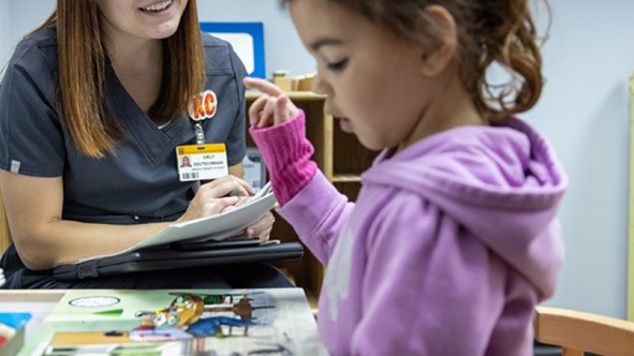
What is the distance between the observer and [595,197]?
253 cm

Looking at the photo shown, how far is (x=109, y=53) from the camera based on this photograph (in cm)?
139

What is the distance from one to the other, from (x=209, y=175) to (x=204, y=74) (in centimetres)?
21

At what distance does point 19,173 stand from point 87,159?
12cm

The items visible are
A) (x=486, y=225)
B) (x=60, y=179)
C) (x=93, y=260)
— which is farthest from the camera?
(x=60, y=179)

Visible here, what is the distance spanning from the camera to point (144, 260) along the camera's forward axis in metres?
1.02

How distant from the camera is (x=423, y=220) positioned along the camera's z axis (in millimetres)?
622

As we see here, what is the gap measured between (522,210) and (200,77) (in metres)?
0.94

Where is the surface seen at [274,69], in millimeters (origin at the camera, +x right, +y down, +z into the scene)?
(-139, -352, 2382)

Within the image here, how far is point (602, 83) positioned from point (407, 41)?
205 centimetres

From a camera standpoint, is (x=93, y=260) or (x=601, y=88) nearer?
(x=93, y=260)

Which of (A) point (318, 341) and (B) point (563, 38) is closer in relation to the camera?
(A) point (318, 341)

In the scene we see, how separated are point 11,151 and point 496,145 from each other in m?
0.91

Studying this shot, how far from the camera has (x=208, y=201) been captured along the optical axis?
1262mm

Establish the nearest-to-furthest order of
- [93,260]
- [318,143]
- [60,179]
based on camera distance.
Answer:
[93,260] → [60,179] → [318,143]

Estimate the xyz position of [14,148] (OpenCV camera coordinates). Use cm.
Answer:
(-53, -5, 127)

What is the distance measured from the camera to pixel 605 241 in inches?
100

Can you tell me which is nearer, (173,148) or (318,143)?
(173,148)

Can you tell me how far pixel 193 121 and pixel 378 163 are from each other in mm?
729

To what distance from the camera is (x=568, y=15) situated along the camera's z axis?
252cm

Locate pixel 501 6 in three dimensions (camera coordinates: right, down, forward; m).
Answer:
(0.17, -0.16, 0.72)

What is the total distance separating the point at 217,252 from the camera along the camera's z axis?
1.07m

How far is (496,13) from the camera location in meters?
0.72
